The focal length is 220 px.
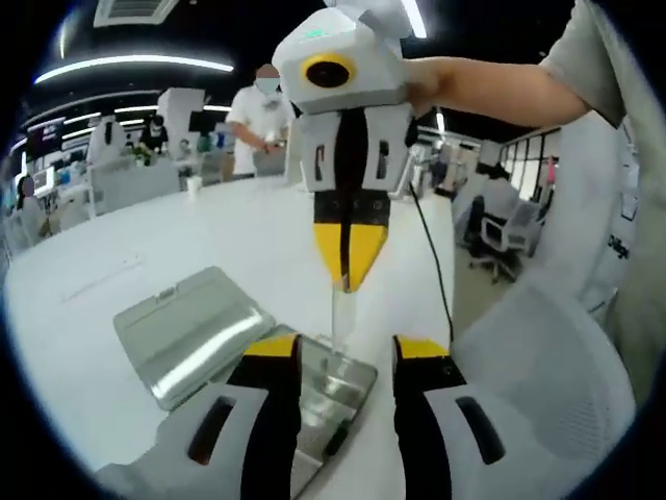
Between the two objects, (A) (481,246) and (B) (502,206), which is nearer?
(B) (502,206)

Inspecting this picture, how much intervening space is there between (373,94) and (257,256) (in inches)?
15.67

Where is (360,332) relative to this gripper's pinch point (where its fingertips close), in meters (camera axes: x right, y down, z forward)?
(0.028, 0.074, 0.162)

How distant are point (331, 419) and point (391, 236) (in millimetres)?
548

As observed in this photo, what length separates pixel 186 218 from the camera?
1.914 feet

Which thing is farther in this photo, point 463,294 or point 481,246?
point 481,246

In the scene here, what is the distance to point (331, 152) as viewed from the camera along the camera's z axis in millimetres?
142

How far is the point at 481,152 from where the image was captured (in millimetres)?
4332

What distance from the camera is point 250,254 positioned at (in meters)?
0.440

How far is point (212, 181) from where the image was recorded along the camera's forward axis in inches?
94.41

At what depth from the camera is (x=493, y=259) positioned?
2191 mm

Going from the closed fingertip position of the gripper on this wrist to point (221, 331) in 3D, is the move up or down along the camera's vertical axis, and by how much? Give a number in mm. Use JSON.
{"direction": "down", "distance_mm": 45}

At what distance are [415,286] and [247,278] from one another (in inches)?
12.36

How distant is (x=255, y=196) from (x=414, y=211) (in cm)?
71.9

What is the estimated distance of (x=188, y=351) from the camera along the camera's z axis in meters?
0.160

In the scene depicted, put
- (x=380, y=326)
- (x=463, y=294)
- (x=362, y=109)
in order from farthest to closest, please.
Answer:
1. (x=463, y=294)
2. (x=380, y=326)
3. (x=362, y=109)

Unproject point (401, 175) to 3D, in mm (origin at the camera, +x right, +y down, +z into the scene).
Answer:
(36, -40, 127)

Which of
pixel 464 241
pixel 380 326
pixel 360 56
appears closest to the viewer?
pixel 360 56

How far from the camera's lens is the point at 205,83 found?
9.695 feet

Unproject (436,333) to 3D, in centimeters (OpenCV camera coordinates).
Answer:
(14.2, 13.8, 29.1)

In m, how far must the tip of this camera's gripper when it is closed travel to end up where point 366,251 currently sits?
0.049

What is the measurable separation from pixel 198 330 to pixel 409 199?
3.785 ft

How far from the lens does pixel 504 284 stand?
1.970 metres

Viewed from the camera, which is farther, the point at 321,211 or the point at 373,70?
the point at 321,211

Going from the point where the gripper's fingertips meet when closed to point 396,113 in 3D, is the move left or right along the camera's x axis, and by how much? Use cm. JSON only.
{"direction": "right", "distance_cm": 3.8}

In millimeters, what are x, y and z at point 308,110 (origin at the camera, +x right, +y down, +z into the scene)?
(-24, -93, 136)

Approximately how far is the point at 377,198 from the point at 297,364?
0.332 ft
